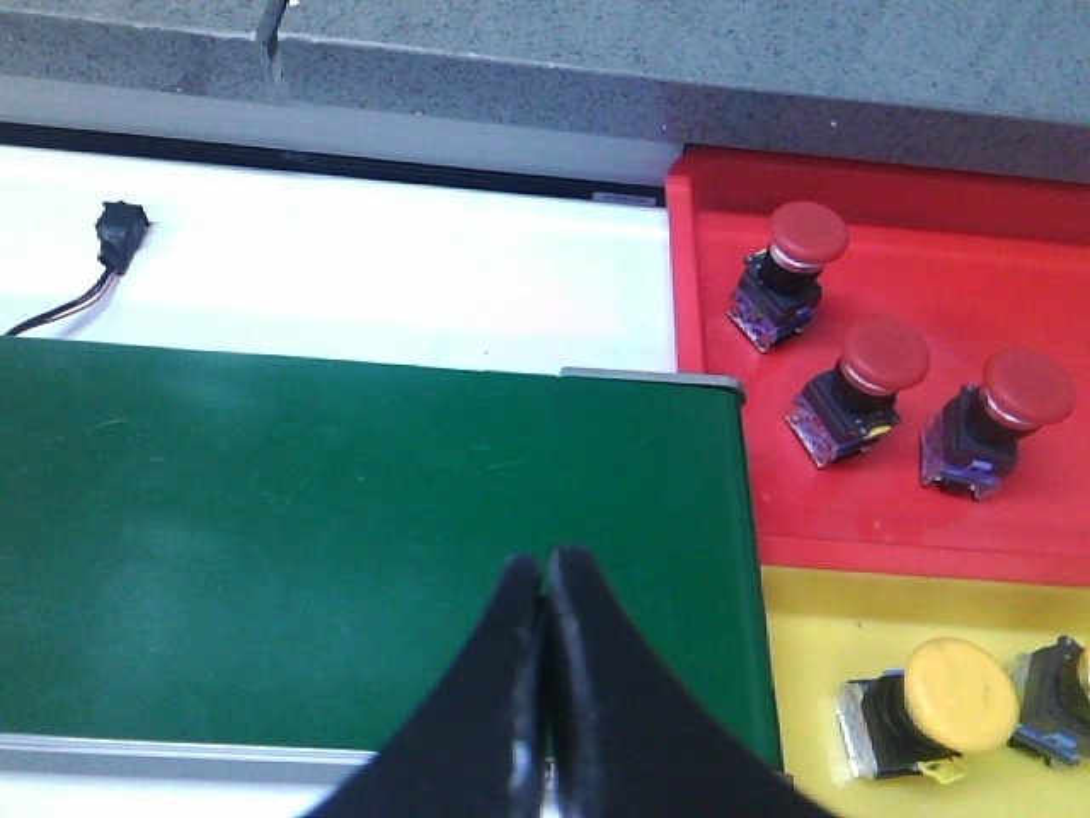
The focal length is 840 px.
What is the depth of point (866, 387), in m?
0.362
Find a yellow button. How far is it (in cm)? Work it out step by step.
Position in the image: (959, 694)
Edges: (961, 639), (961, 752)
Apparent size = 752 - 639 = 113 px
True size ~ 3.7 cm
Distance = focal length * true size / apparent size = 840 * 3.7 / 113 = 27.5 cm
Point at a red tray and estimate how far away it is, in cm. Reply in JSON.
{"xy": [978, 259], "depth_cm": 50.1}
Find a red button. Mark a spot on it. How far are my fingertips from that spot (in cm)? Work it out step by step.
Where the fingertips would meet: at (561, 619), depth ~ 11.7 cm
Red button: at (883, 353), depth ~ 35.9 cm
Ahead = object depth - fingertip depth = 35.9 - 11.7 = 24.2 cm
Right of the fingertips ~ 14.3 cm
Down from the fingertips ~ -4.7 cm
Distance = sqrt(ahead**2 + right**2 + down**2) = sqrt(24.2**2 + 14.3**2 + (-4.7)**2) = 28.5 cm
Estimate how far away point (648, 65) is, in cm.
42.6
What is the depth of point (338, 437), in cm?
32.5
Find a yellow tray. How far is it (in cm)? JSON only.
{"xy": [842, 626], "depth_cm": 37.2}
